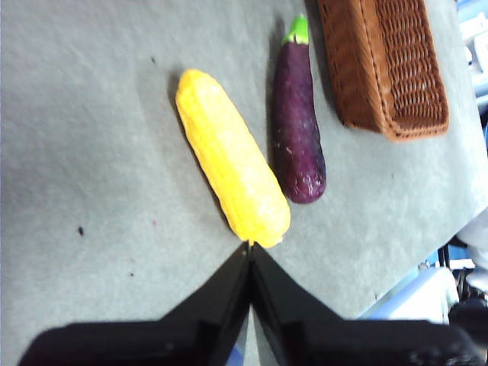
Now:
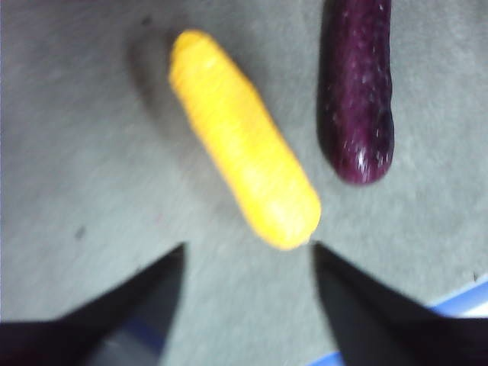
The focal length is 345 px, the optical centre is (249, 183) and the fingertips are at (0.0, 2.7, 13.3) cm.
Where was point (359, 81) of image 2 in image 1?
[302, 126]
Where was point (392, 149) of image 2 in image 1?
[325, 177]
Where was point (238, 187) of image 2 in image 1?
[233, 189]
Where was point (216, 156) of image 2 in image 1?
[214, 164]
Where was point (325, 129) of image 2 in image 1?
[277, 161]
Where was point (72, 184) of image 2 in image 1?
[78, 182]
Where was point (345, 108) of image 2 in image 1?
[296, 142]
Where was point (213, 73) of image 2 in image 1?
[218, 97]
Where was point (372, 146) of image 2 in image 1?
[315, 170]
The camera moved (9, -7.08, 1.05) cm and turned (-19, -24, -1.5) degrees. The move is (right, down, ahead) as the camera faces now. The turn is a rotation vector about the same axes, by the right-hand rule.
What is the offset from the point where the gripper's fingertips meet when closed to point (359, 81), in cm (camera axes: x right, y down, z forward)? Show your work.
Match in image 1: (302, 126)
Lens distortion: small
With the camera's turn undone = (302, 126) rotated by (19, 24, 1.5) degrees = (497, -26)
Parallax in x = 497 - 359 = 138 px
Pixels from centre = 497 - 249 = 248 px
Depth = (focal length × move right - pixels from centre × move ahead) / parallax = (345 × 9 - 248 × 1.05) / 138 = (3105 - 260.4) / 138 = 2844.6 / 138 = 20.6 cm
Right of the camera = (x - centre x) × depth / focal length = (359 - 249) × 20.6 / 345 = 6.6 cm
Down from the camera = (y - centre y) × depth / focal length = (81 - 183) × 20.6 / 345 = -6.1 cm
From the fingertips = (right, down, depth) - fingertips = (6.6, -6.1, 20.6) - (0.0, 2.7, 13.3) = (6.6, -8.8, 7.3) cm
Is that point where the fingertips would close? no
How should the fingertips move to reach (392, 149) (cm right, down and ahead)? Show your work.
Match in image 1: (325, 177)
Lens distortion: small
With the camera's turn undone = (325, 177) rotated by (19, 24, 1.5) degrees = (520, 45)
Parallax in x = 520 - 392 = 128 px
Pixels from centre = 520 - 249 = 271 px
Depth = (focal length × move right - pixels from centre × move ahead) / parallax = (345 × 9 - 271 × 1.05) / 128 = (3105 - 284.55) / 128 = 2820.45 / 128 = 22.0 cm
Right of the camera = (x - centre x) × depth / focal length = (392 - 249) × 22.0 / 345 = 9.1 cm
Down from the camera = (y - centre y) × depth / focal length = (149 - 183) × 22.0 / 345 = -2.2 cm
From the fingertips = (right, down, depth) - fingertips = (9.1, -2.2, 22.0) - (0.0, 2.7, 13.3) = (9.1, -4.9, 8.7) cm
Is that point where the fingertips would close? no
